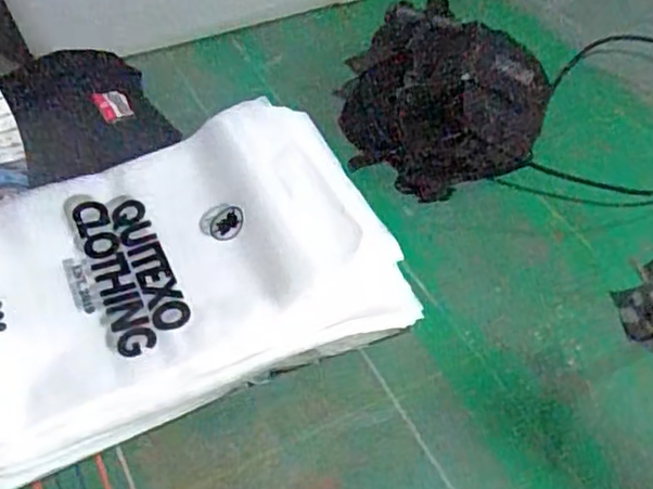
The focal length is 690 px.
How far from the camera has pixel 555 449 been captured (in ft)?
1.826

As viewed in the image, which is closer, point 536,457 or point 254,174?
point 536,457

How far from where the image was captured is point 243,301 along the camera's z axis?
0.613 meters

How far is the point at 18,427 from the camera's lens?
55.1 centimetres

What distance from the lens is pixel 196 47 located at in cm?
101.6

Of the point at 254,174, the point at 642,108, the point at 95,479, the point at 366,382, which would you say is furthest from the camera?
the point at 642,108

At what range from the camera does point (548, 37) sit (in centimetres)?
114.6

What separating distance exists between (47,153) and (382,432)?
0.636 m

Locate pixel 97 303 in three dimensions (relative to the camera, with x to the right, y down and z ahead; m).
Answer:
(-0.206, 0.053, 0.638)

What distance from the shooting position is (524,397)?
0.592m

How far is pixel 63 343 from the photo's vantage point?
0.610 meters

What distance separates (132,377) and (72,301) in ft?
0.360

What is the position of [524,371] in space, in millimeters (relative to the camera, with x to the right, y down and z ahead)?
(177, 113, 609)

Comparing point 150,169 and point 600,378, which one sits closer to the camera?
point 600,378

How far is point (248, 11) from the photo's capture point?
1.007 m

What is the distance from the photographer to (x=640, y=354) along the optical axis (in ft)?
2.010

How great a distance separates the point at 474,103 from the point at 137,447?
0.517 m

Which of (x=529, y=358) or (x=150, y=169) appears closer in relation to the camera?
(x=529, y=358)

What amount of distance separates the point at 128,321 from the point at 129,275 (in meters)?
0.052

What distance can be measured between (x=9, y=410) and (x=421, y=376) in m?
0.336

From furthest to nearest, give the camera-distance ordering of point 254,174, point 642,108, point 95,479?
point 642,108
point 254,174
point 95,479

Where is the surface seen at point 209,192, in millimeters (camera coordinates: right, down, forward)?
(-117, -52, 706)

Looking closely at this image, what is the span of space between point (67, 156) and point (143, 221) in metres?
0.339
